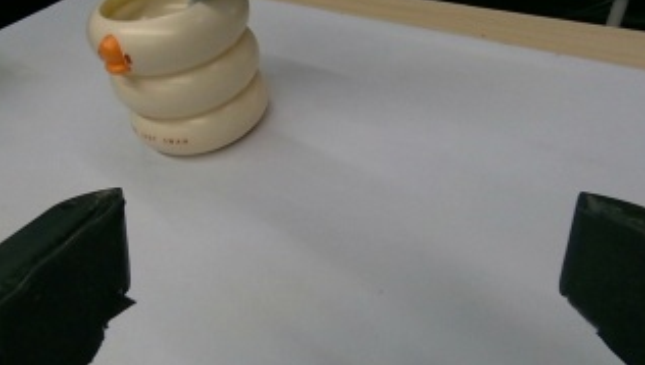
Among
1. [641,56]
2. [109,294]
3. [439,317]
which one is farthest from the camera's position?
[641,56]

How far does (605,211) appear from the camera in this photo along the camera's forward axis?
0.256ft

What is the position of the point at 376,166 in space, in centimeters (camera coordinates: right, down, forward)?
(3.4, -1.0, 28.0)

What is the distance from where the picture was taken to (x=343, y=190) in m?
0.270

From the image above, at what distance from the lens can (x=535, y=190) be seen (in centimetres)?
25.3

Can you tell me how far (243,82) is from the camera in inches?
11.35

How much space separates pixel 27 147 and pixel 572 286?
0.386m

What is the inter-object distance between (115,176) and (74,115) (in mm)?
106

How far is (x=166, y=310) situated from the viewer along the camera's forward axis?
0.738 ft

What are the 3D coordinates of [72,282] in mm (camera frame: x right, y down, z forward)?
(-38, 15, 66)

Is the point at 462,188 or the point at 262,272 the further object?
the point at 462,188

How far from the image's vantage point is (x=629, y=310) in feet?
0.246

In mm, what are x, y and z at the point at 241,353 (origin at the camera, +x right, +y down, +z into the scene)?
(-37, 79, 205)

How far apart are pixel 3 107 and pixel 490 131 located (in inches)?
16.60

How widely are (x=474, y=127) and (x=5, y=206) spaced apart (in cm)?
32.4

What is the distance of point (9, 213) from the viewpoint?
0.291 metres

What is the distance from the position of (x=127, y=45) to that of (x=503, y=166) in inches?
9.00

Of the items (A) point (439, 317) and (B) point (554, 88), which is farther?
(B) point (554, 88)

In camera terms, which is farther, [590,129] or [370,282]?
[590,129]

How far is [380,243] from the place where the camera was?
239 millimetres

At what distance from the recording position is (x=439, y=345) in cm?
19.8

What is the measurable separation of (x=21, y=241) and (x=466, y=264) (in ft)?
0.659

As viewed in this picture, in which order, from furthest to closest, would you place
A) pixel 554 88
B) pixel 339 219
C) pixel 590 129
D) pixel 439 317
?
pixel 554 88, pixel 590 129, pixel 339 219, pixel 439 317
